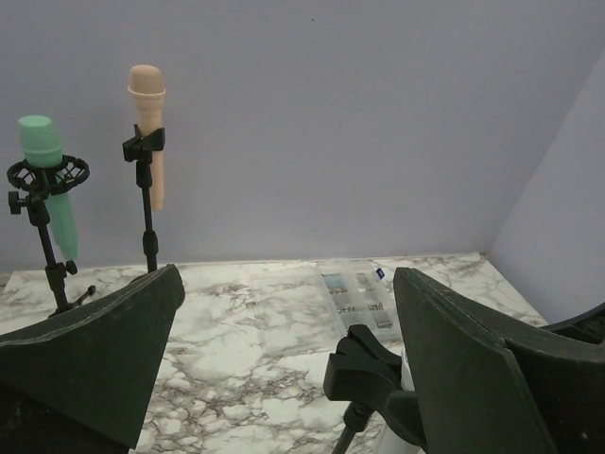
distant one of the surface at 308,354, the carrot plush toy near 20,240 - No carrot plush toy in view
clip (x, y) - 364,374
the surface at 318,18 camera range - 58 cm
